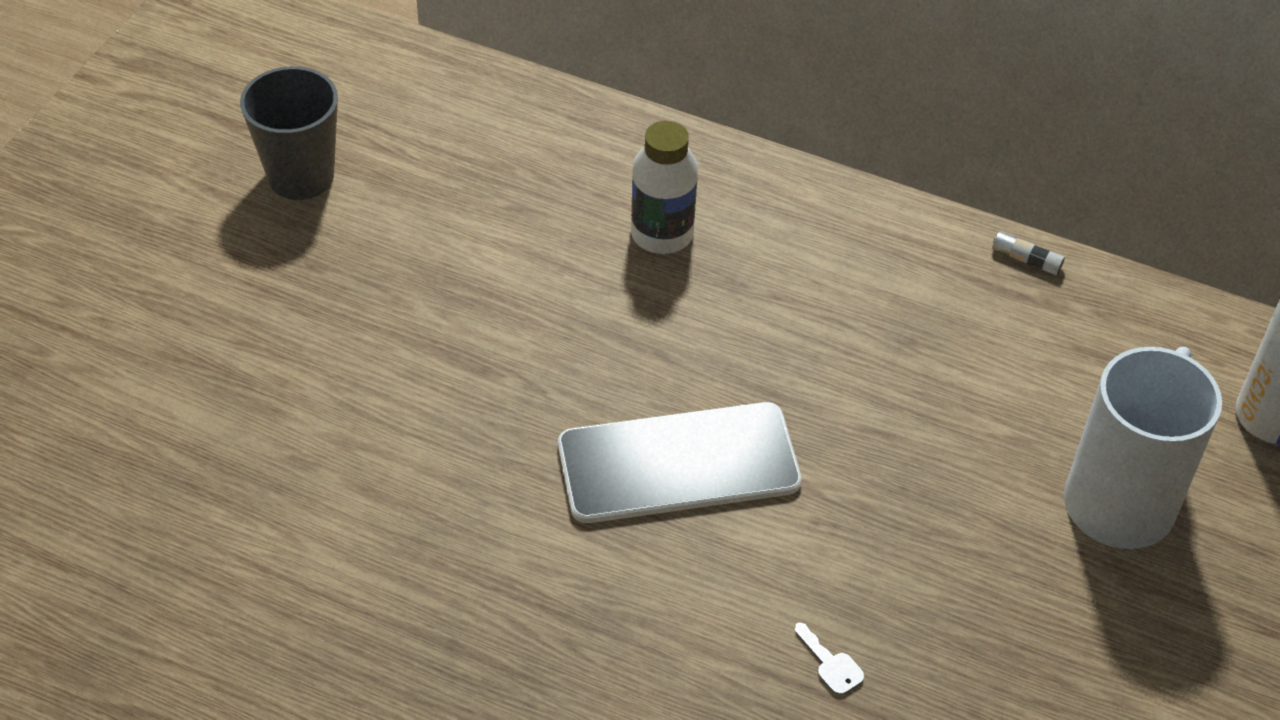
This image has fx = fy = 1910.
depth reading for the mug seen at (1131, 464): 1.2 meters
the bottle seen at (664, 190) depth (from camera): 1.3 meters
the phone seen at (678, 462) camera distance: 1.2 meters
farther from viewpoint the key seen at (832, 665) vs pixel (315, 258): pixel (315, 258)
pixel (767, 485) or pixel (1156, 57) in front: pixel (767, 485)
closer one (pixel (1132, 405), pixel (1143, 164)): pixel (1132, 405)
